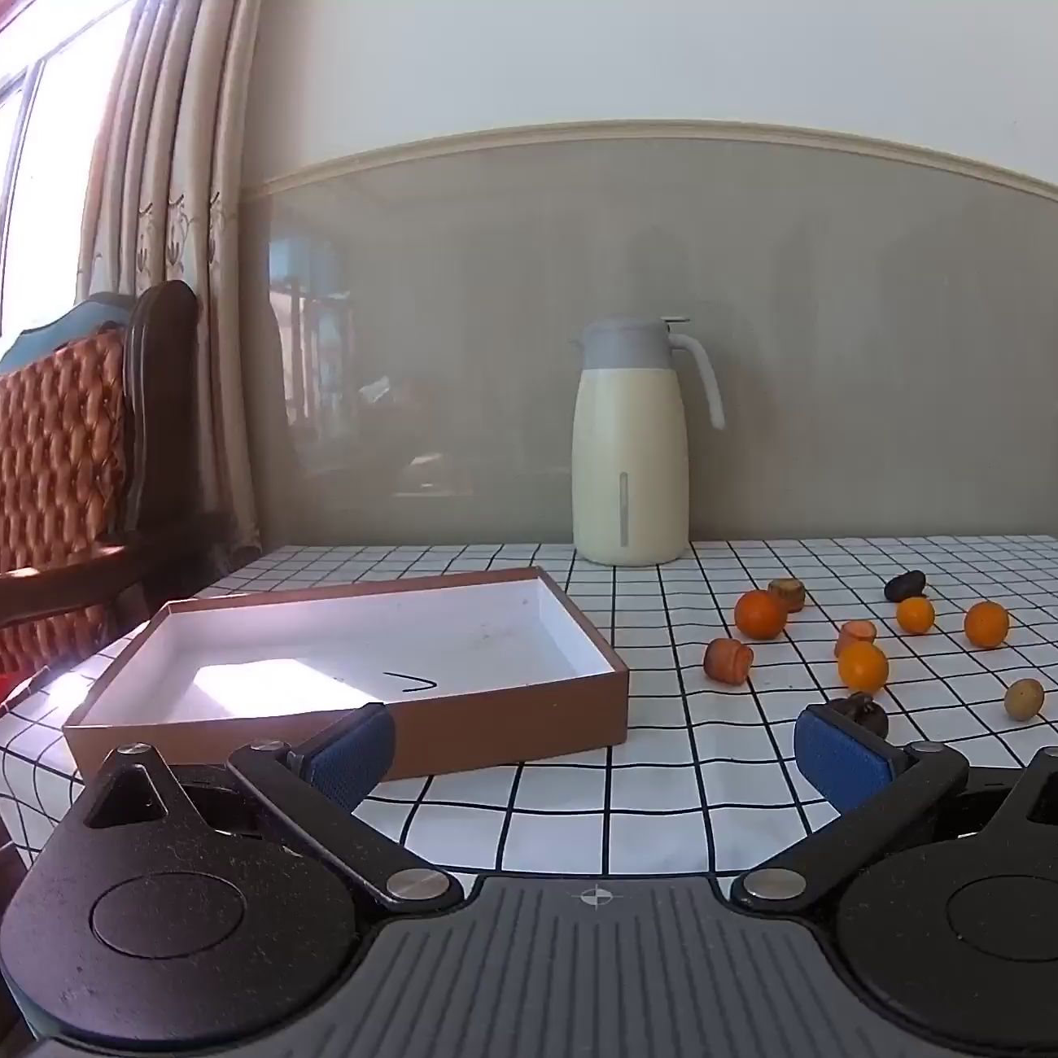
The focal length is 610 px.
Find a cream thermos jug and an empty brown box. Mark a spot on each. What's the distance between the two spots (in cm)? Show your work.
Cream thermos jug: at (631, 448), depth ≈ 62.8 cm
Empty brown box: at (403, 644), depth ≈ 46.2 cm
Difference across the image ≈ 26.2 cm
Depth difference = 62.8 - 46.2 = 16.6 cm
Straight-line distance = √(difference across the image² + depth difference²) = √(26.2² + 16.6²) = 31.0 cm
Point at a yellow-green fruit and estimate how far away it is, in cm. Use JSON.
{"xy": [1023, 698], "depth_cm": 30.1}
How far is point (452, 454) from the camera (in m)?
0.778
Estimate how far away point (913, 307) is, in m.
0.696
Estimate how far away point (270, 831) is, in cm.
7.3
